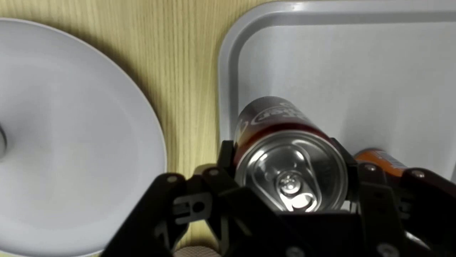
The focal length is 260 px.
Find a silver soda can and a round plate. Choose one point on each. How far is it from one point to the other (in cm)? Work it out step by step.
Silver soda can: pixel (290, 163), depth ≈ 13.8 cm
Round plate: pixel (83, 162), depth ≈ 28.3 cm
Offset across the image ≈ 19.3 cm
Depth offset = 28.3 − 13.8 = 14.5 cm
Straight-line distance = √(offset across the image² + depth offset²) = √(19.3² + 14.5²) = 24.1 cm
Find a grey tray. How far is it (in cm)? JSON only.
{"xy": [352, 57], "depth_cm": 26.5}
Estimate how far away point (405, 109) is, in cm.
28.8
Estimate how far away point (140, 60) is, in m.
0.26
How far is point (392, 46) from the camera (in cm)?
26.4
